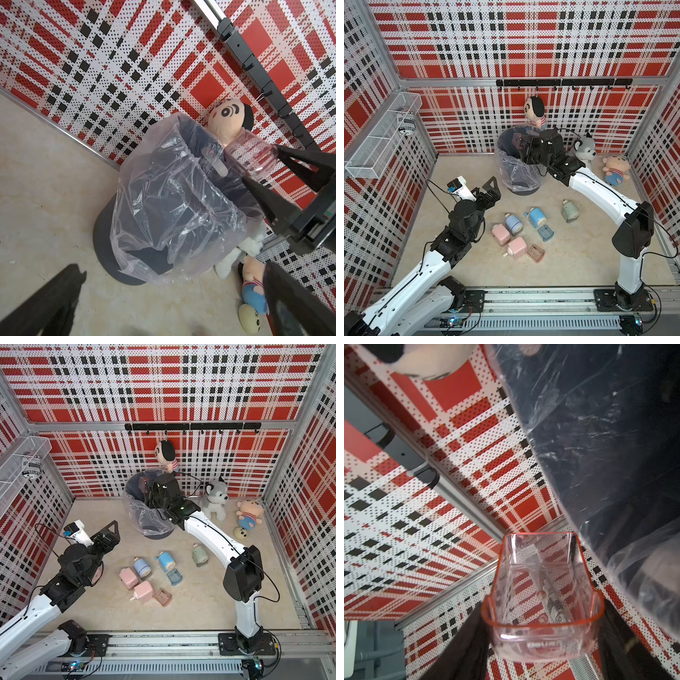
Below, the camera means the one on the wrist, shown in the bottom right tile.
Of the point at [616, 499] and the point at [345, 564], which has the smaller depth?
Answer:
The point at [616, 499]
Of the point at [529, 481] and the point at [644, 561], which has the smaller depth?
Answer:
The point at [644, 561]
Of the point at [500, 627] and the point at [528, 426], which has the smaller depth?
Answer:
The point at [500, 627]
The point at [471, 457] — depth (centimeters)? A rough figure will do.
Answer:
40cm
